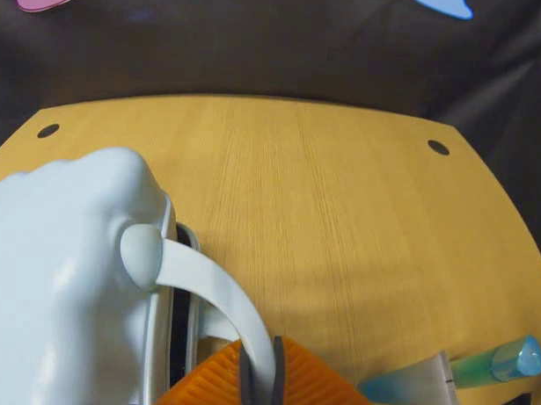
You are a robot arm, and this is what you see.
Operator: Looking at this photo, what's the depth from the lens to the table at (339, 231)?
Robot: 33.9 centimeters
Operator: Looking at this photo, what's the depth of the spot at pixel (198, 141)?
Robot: 44.3 centimeters
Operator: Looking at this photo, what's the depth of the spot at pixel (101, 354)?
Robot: 9.1 centimeters
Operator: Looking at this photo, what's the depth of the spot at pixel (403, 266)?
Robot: 31.0 centimeters
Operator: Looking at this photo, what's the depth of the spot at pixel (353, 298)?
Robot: 27.8 centimeters
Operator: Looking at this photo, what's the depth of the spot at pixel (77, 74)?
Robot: 47.0 centimeters
